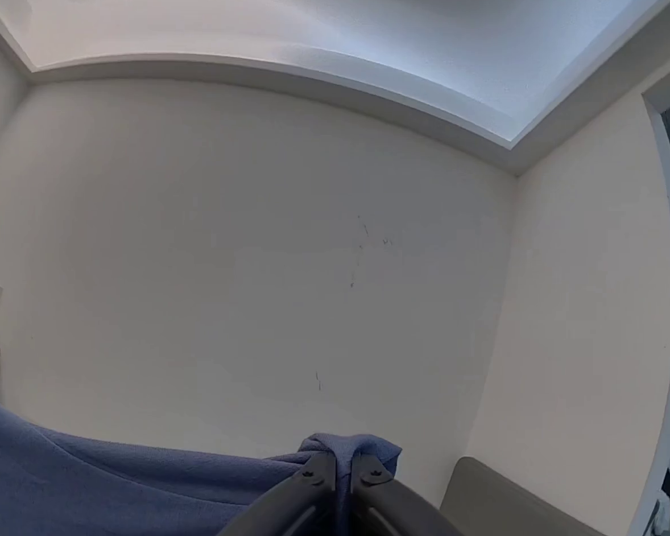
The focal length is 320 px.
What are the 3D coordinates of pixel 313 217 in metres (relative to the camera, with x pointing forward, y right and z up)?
(1.308, -0.087, 0.206)

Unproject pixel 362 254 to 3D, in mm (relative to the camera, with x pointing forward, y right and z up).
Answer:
(1287, 109, 55)

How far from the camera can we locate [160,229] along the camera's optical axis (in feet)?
4.066

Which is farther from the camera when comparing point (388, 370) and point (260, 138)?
point (260, 138)

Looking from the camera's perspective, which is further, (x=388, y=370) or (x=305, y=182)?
(x=305, y=182)

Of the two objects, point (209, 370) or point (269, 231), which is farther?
point (269, 231)

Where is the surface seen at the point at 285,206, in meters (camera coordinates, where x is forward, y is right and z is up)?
(1.308, -0.203, 0.253)

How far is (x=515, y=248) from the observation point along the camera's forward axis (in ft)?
4.394

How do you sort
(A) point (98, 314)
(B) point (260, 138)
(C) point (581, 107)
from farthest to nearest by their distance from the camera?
(B) point (260, 138) → (A) point (98, 314) → (C) point (581, 107)

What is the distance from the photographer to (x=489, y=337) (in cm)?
124.7

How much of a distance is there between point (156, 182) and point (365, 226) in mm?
946

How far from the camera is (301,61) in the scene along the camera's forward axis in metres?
1.405

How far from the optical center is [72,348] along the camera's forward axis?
1.076 m

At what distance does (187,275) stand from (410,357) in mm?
942

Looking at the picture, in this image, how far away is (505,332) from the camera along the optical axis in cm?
120.0

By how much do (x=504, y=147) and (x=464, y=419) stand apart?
1244 mm

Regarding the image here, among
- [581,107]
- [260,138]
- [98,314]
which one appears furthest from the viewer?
[260,138]

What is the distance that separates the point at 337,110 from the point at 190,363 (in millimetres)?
1294

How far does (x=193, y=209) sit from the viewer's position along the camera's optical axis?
4.174 ft

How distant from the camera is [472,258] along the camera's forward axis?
1.331m

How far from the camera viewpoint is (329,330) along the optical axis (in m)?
1.200

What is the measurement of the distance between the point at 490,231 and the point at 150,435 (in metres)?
1.704

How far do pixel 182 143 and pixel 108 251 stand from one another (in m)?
0.589
